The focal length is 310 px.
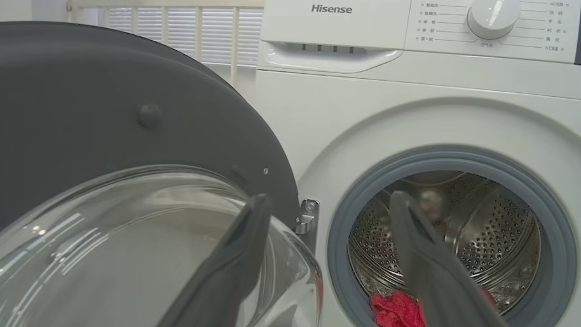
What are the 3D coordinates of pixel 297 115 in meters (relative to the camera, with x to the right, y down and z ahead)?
(0.009, -0.066, 0.431)

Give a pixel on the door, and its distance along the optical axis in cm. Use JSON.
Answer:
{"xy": [50, 107], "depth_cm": 16.6}

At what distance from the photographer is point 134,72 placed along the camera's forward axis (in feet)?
0.643

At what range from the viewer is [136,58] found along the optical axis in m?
0.196

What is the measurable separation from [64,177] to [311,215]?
33.3 centimetres

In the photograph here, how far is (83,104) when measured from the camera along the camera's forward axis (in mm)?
178

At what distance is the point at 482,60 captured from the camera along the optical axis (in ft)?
1.110

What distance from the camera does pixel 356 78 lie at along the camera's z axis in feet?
1.292

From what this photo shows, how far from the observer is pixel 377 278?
0.533 m

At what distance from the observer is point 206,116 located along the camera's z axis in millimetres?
241

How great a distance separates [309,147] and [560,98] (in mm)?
310

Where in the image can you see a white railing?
(163,13)

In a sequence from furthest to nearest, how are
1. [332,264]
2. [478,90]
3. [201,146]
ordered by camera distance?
[332,264], [478,90], [201,146]

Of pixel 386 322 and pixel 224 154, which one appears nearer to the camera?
pixel 224 154

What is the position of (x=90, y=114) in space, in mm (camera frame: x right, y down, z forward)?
(-110, -27, 181)

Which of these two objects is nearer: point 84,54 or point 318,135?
point 84,54

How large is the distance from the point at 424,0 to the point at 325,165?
25.1 cm

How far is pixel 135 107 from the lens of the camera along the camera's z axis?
7.85 inches

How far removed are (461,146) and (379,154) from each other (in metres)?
0.106
